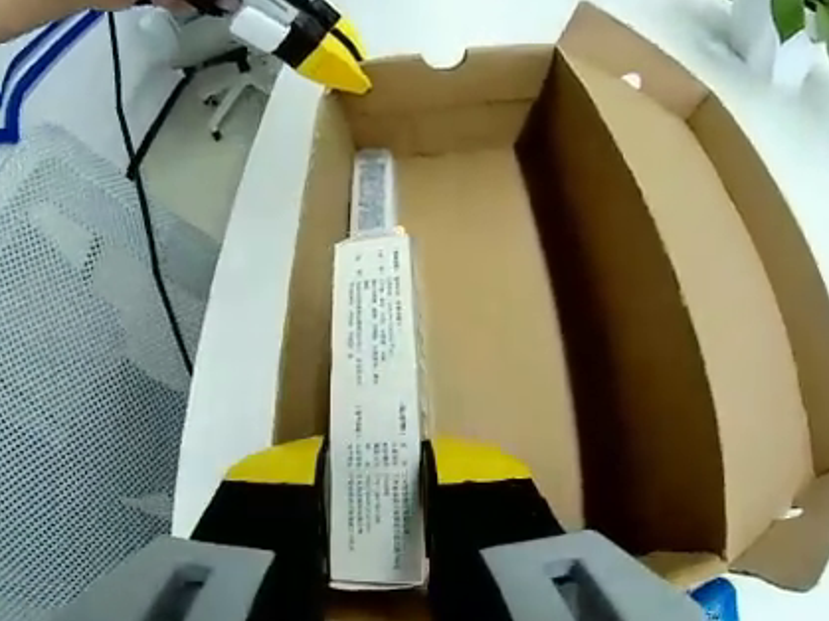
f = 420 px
Question: Toward the long white tube carton at (380, 384): does the open shoe box at (572, 285) go closer to the camera or farther from the camera?
Answer: closer

Question: For the long white tube carton at (380, 384), the stationary target, which direction must the open shoe box at (572, 285) be moved horizontally in the image?
Answer: left

Question: In the image, to move the long white tube carton at (380, 384) to the open shoe box at (572, 285), is the direction down or up?
Answer: up

Question: Is the long white tube carton at (380, 384) less than 70 mm in width? Answer yes or no.
Answer: Yes.

